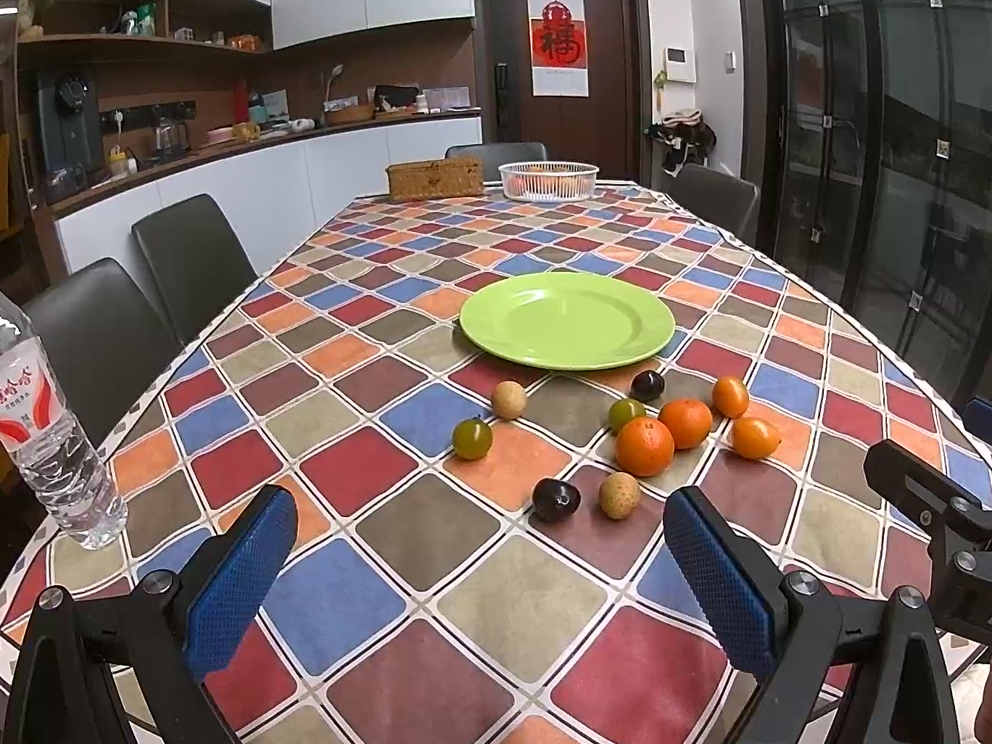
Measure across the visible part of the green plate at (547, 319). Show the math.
True span ≈ 21.9 cm
Opposite edges: (460, 321), (674, 321)
Span in pixels = 674 - 460 = 214 px
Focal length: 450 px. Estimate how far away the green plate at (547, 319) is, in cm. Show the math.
Depth = focal length × true span / span in pixels = 450 × 21.9 / 214 = 46.1 cm
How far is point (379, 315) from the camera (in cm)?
52.0
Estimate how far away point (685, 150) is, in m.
1.969
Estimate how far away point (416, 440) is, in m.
0.327
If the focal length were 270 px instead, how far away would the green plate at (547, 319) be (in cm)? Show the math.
Depth = focal length × true span / span in pixels = 270 × 21.9 / 214 = 27.6 cm
